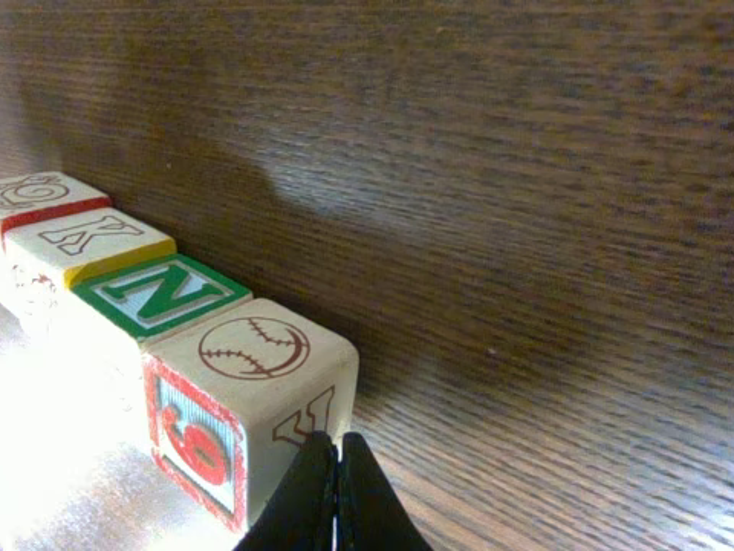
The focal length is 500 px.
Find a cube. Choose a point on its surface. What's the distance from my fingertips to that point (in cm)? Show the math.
Where the fingertips would meet: pixel (330, 456), depth ~ 9.5 cm
Cube: pixel (250, 380), depth ~ 8.6 cm
Forward = object depth - fingertip depth = 8.6 - 9.5 = -0.9 cm
Right of the fingertips ~ -1.4 cm
Down from the fingertips ~ -1.6 cm
Distance = sqrt(forward**2 + right**2 + down**2) = sqrt((-0.9)**2 + (-1.4)**2 + (-1.6)**2) = 2.3 cm
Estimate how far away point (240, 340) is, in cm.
9.6
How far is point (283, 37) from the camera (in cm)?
9.3
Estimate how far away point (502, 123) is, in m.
0.07
